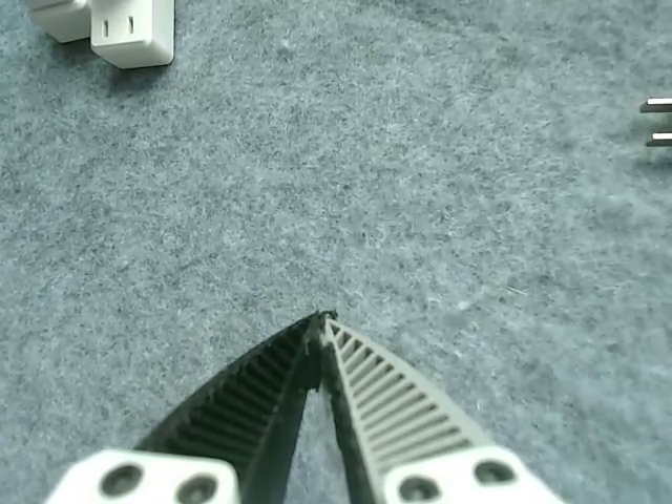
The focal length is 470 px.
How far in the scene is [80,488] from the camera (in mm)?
71

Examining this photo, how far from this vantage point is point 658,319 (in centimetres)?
14.9

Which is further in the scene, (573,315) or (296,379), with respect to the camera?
(573,315)

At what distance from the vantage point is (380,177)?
0.586 ft

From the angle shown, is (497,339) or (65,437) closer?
(497,339)

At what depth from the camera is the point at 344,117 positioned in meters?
0.187

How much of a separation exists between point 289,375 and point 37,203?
16.9 centimetres

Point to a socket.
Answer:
(131, 32)

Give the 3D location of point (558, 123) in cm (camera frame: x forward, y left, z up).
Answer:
(16.8, -7.9, 4.5)

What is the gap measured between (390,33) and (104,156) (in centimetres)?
13.3

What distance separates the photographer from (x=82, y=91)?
21.9cm

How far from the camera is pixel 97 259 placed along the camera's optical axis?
199 mm

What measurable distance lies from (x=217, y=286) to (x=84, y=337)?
0.198ft

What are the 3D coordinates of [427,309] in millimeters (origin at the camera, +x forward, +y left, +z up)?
(165, -32, -20)

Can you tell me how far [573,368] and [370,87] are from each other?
0.125 m

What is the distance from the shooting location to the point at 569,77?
0.560 feet

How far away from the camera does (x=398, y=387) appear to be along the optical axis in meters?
0.098

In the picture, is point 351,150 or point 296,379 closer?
point 296,379
